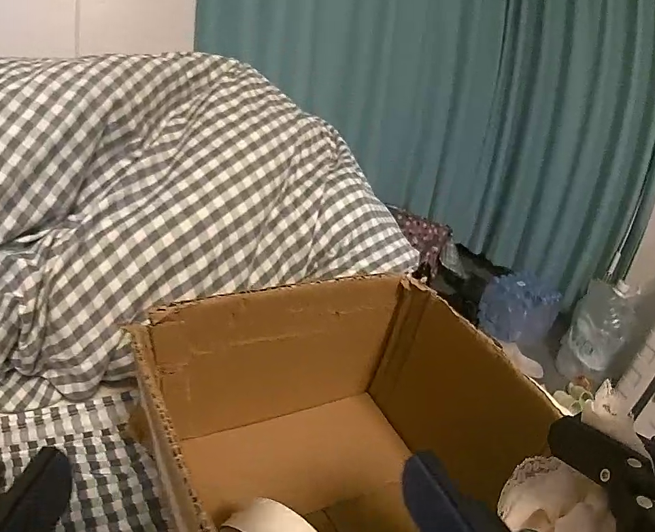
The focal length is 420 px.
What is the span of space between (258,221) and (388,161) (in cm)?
153.2

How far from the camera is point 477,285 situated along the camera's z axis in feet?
6.422

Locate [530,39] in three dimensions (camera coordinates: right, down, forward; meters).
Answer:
(1.098, -1.180, 1.750)

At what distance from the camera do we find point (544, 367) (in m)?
1.558

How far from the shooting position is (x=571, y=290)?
182.6cm

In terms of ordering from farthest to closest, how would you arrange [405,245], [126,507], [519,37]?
[519,37]
[405,245]
[126,507]

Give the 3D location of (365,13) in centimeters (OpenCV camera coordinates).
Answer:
(19.4, -96.0, 138.7)

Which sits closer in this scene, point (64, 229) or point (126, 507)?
point (126, 507)

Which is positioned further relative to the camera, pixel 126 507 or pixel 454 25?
pixel 454 25

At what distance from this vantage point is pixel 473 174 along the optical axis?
214.5 centimetres

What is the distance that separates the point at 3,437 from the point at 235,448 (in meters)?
0.230

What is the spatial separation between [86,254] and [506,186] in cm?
220.3

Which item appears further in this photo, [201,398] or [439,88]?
[439,88]

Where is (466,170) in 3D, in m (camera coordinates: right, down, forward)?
(0.741, -0.513, 2.095)

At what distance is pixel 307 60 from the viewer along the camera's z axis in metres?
1.344

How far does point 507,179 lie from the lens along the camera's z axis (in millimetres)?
2116

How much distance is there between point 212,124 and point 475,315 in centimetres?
151.0

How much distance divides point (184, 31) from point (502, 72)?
5.287 feet

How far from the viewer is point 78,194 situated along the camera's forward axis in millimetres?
330

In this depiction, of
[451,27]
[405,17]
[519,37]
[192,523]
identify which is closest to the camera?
[192,523]

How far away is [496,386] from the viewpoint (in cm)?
27.7

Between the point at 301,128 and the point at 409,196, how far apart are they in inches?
63.69

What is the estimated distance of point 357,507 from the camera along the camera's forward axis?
0.989 feet
